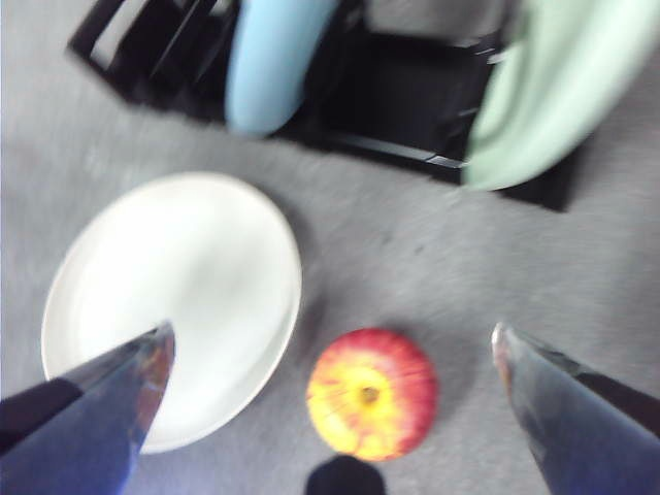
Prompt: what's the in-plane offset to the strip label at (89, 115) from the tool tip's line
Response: not visible

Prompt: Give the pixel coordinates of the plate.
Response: (174, 298)

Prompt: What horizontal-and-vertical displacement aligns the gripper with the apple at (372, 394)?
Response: right by 1.8 cm, then down by 8.5 cm

